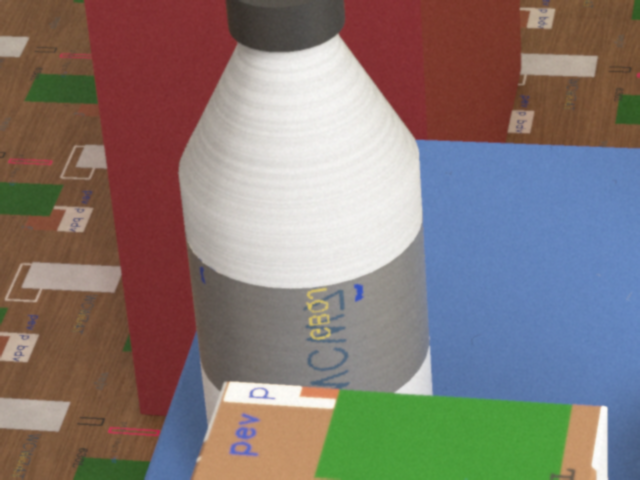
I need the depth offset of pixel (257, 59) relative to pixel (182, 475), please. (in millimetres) About -126 millimeters.
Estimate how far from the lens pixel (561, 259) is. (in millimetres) 871 millimeters or so.
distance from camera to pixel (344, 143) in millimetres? It's roughly 672 millimeters from the lens.
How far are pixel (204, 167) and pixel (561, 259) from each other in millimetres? About 220 millimeters.
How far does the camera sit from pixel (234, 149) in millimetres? I'd say 674 millimeters.
